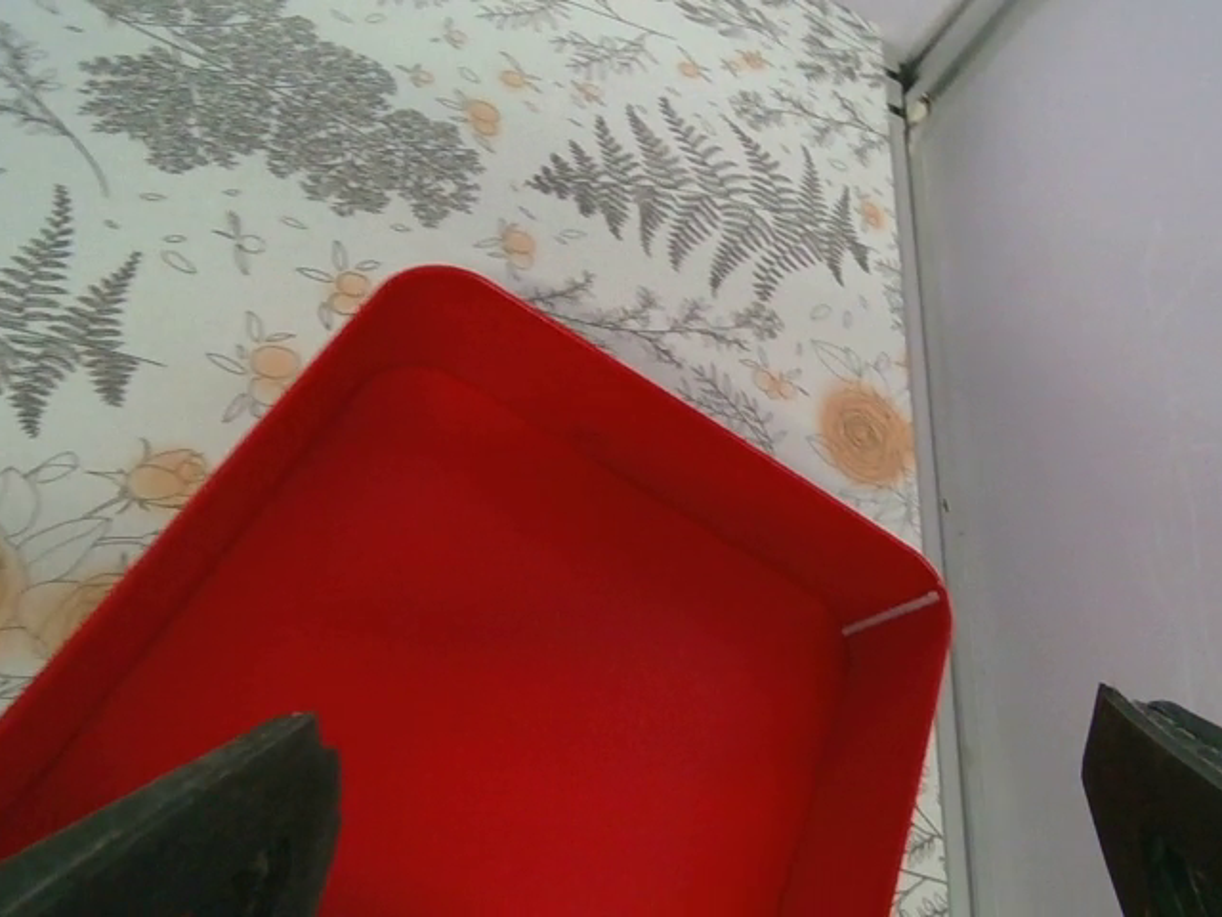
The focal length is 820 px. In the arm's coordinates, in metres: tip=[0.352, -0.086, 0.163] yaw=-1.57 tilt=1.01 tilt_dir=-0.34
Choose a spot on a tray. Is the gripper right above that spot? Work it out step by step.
Tray: at (604, 639)
Going straight down, the gripper lands at: (472, 833)
Offset right in the image ≈ 0.032 m
Offset up in the image ≈ 0.056 m
Image right, in the arm's axes = (cos(yaw), sin(yaw)) = (cos(-1.57), sin(-1.57)) = (0.001, -1.000)
Image up, in the arm's axes = (-sin(yaw), cos(yaw)) = (1.000, 0.001)
Move = offset right * image right + offset up * image up = 0.032 * (0.001, -1.000) + 0.056 * (1.000, 0.001) = (0.056, -0.032) m
New position = tip + move = (0.352, -0.086) + (0.056, -0.032) = (0.408, -0.118) m
Length of the move = sqrt(0.056^2 + (-0.032)^2) = 0.064 m
Lined up (within 0.02 m)? 0.064 >= 0.02, so no
